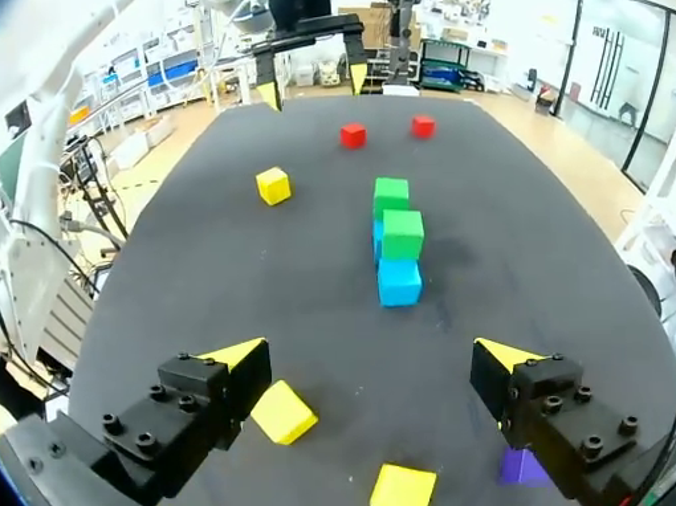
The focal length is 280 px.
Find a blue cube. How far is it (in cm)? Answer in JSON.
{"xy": [400, 281], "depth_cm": 21.4}
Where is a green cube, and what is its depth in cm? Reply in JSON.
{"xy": [403, 237], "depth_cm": 21.1}
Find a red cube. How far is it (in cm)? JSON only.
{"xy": [353, 134], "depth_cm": 40.6}
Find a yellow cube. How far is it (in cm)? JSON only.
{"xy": [280, 412], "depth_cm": 13.6}
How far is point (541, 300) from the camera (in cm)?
24.0
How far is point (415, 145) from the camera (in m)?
0.446
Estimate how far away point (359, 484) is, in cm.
13.0
